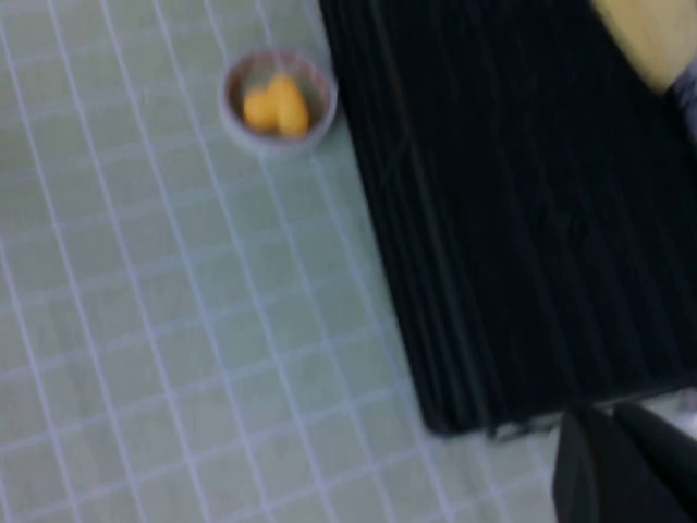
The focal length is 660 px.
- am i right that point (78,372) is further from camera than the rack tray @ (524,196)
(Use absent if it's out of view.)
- no
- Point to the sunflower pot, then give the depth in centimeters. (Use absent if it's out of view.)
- absent
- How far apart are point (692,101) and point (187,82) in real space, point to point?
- About 43.4 cm, straight-line.
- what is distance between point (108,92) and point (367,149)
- Around 20.7 cm, point to point.
